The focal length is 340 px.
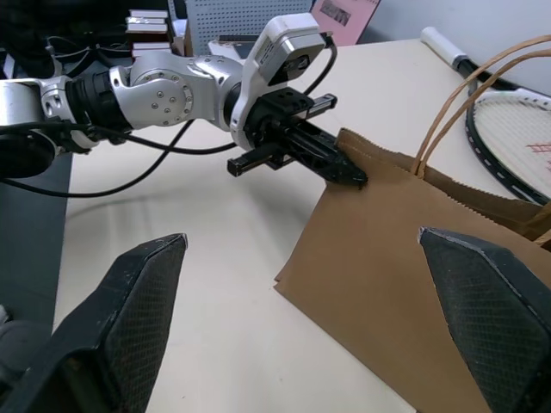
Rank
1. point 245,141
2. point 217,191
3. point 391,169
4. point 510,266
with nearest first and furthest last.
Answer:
1. point 510,266
2. point 391,169
3. point 245,141
4. point 217,191

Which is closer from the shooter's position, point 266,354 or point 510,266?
point 510,266

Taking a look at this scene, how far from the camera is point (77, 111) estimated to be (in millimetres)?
282

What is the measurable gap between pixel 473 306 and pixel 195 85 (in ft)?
0.90

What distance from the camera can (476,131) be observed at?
0.48m

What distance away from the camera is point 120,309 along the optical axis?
0.06m

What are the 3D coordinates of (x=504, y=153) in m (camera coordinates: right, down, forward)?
(0.327, -0.074, 0.471)

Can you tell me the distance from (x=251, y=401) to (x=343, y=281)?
0.12 metres

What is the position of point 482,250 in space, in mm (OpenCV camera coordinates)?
(48, 10, 76)

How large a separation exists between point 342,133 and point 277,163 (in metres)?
0.06

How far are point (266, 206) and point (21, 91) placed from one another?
9.70 inches

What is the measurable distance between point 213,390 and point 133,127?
0.759 feet

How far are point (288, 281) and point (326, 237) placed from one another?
0.06 m

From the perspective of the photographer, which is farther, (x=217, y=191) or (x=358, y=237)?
(x=217, y=191)

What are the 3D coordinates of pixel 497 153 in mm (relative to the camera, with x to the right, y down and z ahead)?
(316, -74, 470)

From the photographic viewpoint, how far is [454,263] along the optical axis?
0.282ft

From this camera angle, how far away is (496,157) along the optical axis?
0.45 m

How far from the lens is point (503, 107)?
1.789ft

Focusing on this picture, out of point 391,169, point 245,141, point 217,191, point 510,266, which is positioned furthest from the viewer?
point 217,191

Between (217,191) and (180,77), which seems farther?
(217,191)

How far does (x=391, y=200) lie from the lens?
228mm

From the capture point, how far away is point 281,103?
0.888 ft

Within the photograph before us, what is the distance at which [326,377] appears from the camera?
0.27m
